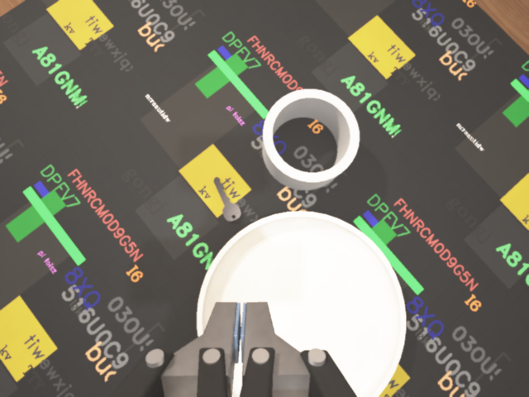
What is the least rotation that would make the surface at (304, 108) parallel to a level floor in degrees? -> 90
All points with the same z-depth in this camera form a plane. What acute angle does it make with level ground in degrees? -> 8
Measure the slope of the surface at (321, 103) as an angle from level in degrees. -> 89
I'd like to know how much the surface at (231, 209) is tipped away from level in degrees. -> 0
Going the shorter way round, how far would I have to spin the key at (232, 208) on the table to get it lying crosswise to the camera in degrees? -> 65
